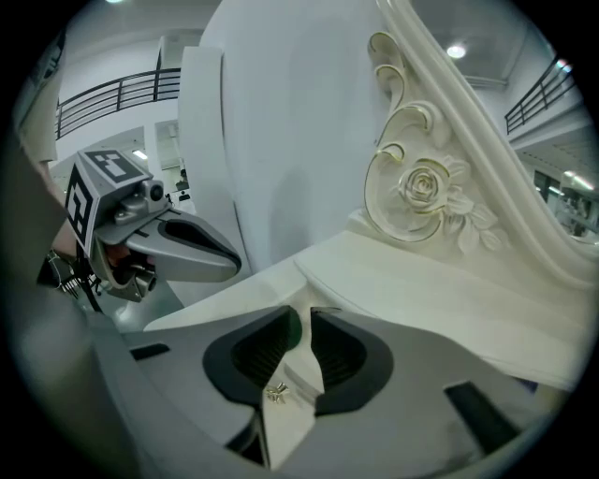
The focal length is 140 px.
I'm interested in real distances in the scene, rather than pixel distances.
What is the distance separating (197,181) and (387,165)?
930 millimetres

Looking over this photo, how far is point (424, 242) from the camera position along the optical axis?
6.28 inches

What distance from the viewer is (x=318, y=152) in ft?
0.942

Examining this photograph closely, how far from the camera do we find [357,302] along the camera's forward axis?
0.399ft

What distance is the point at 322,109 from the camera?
0.775ft

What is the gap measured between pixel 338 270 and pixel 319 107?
0.326m

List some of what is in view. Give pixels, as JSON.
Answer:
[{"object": "vanity drawer", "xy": [286, 428]}]

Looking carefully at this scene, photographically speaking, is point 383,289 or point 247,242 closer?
point 383,289

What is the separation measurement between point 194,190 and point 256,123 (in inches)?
22.31

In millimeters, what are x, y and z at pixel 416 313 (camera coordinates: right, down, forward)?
(106, 70, 97)

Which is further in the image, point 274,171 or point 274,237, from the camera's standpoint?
point 274,237

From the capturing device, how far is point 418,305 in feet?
0.344

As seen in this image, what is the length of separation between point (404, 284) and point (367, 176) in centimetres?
15.7

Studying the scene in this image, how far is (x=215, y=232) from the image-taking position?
0.154m

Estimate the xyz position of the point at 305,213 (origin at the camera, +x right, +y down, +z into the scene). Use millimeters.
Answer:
(16, -65, 394)

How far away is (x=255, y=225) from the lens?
72.7cm

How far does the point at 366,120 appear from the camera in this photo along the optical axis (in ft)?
0.616
